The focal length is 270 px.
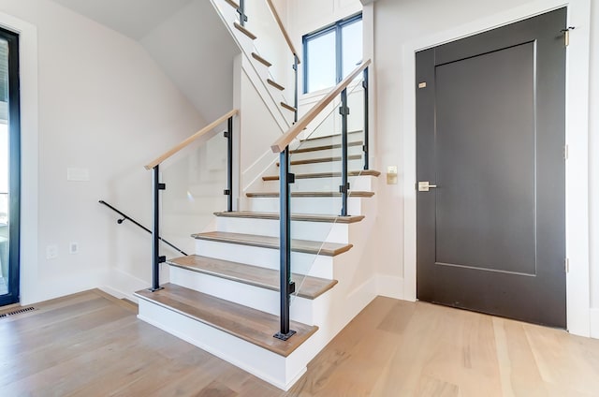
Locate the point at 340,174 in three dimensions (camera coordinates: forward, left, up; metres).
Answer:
(2.08, -0.31, 0.18)

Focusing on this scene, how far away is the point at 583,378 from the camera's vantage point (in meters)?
1.37

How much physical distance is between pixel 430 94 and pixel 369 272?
161cm

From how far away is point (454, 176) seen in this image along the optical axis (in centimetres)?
224

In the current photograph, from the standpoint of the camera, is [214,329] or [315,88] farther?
[315,88]

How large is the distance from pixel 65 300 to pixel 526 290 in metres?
3.74

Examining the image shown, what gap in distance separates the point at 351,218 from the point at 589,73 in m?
1.80

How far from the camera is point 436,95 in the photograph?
91.0 inches

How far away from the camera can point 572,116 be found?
183cm

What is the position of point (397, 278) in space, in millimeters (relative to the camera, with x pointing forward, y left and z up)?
(2475, -882, -721)

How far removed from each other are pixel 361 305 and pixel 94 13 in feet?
12.2

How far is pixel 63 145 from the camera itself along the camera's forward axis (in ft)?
8.43

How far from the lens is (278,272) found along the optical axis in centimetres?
186

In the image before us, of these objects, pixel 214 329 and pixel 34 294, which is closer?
pixel 214 329

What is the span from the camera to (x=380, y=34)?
2604mm

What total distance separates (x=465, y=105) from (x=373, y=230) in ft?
4.15

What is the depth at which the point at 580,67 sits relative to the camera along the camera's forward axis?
70.9 inches

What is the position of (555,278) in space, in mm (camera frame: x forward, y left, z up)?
(1890, -1762, -551)

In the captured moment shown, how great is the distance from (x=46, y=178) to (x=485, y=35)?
3869mm

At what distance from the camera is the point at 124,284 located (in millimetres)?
2971

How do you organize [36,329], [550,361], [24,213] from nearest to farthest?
[550,361] < [36,329] < [24,213]

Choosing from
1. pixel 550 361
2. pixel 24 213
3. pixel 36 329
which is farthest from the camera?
pixel 24 213

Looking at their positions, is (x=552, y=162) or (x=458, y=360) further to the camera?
(x=552, y=162)
